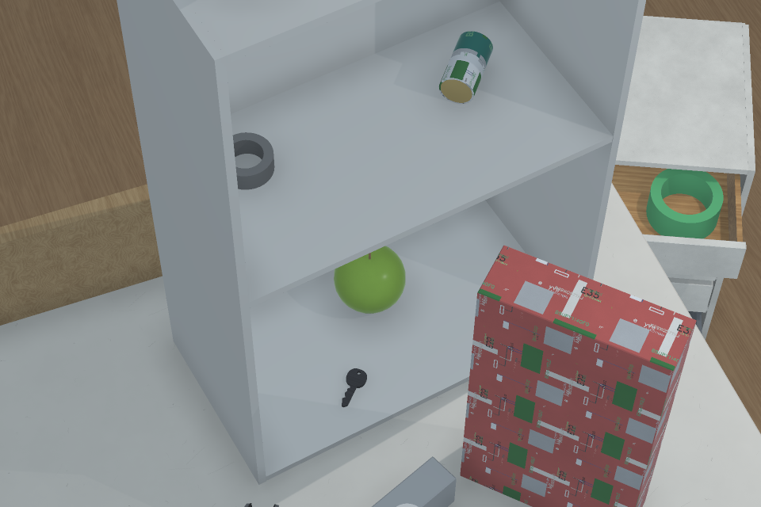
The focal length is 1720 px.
[request] The key at (353, 384) and the box at (567, 386): which is further from the camera?
[reply] The key.
[request] closest to cam between the point at (679, 124) and the battery at (466, 67)?
[reply] The battery at (466, 67).
[request] How far into the scene is the point at (419, 236), counting from the camera, in metres?
[reply] 1.84 m.
